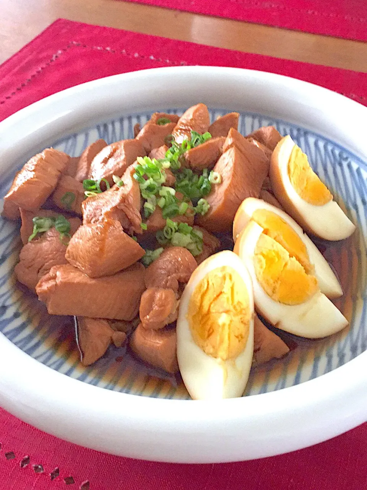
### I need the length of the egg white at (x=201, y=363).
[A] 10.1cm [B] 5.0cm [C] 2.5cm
[B] 5.0cm

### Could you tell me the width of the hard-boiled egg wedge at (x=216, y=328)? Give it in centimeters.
2.6cm

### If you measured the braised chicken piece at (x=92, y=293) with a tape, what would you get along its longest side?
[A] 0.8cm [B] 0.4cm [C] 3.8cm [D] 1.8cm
[C] 3.8cm

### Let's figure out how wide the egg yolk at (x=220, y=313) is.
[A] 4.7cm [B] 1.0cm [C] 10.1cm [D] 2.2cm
[D] 2.2cm

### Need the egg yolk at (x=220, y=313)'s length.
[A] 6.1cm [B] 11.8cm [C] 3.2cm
[C] 3.2cm

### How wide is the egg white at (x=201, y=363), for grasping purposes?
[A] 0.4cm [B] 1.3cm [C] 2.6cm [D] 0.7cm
[C] 2.6cm

